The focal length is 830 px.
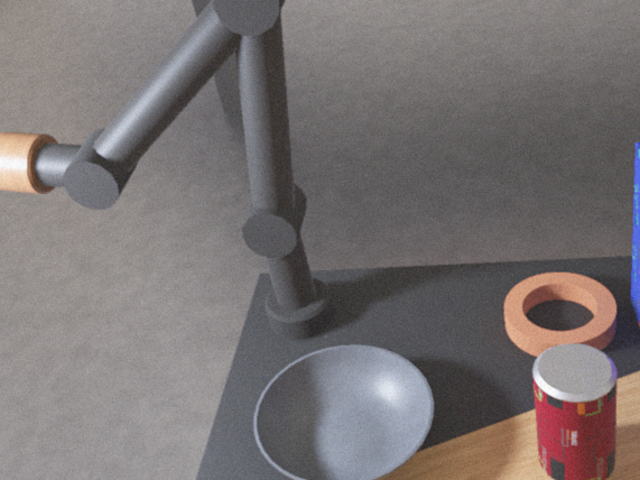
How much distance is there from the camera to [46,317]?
228.1cm

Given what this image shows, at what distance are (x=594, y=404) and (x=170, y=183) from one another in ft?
7.172

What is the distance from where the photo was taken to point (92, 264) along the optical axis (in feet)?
8.034

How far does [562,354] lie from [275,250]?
0.324 metres

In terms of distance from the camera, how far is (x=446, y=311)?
0.979 m

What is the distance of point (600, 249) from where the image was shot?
2085 millimetres

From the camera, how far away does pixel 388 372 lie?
0.879 metres

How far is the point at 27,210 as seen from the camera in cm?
278.1

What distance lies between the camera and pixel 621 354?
0.881 metres

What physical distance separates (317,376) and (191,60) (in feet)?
1.178

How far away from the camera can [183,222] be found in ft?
8.312

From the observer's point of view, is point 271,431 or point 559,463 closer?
point 559,463

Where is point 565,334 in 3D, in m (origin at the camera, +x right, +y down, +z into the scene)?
(0.253, 0.098, 0.884)

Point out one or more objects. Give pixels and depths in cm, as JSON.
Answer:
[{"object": "can", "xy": [575, 414], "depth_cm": 70.5}]

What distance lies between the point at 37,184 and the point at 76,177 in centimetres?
6.6

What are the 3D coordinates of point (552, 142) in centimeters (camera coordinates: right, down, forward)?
(67.8, -28.5, 249.3)
